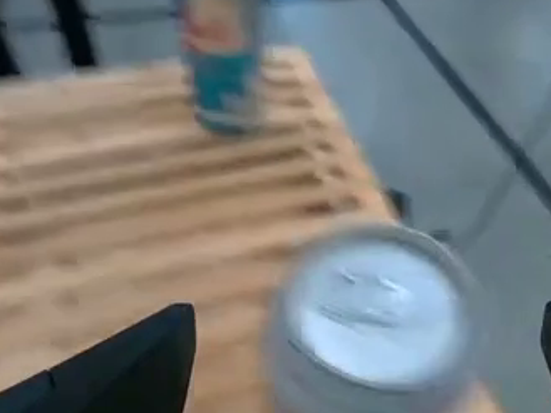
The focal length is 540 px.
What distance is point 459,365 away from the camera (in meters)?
0.137

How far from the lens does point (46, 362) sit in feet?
0.886

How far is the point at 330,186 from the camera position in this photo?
0.353 meters

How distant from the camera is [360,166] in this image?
364 millimetres

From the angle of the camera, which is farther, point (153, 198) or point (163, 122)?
point (163, 122)

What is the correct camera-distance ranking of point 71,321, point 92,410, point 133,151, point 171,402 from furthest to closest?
point 133,151 > point 71,321 > point 171,402 > point 92,410

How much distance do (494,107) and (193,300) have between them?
2023mm

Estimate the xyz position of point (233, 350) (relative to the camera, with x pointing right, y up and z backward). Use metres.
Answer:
(-0.020, -0.072, -0.272)

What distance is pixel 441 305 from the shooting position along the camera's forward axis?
14.7 cm

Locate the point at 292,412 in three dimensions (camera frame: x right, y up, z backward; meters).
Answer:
(0.005, -0.059, -0.155)

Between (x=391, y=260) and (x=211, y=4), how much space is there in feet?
0.722

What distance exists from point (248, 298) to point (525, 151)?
6.077ft

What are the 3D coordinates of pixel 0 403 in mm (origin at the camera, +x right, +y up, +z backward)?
(-33, -24, -67)

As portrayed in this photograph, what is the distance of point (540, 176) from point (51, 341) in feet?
6.050

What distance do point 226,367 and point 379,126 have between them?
5.918ft

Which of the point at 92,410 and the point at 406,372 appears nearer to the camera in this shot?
the point at 92,410

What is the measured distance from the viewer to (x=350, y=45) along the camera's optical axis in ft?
7.710

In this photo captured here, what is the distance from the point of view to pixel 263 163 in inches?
14.66

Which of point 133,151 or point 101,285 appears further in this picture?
point 133,151

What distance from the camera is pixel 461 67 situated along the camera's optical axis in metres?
2.240

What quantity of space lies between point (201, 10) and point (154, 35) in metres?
2.136

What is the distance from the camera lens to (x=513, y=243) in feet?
5.252

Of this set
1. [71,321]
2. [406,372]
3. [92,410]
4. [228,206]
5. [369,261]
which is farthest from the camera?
[228,206]
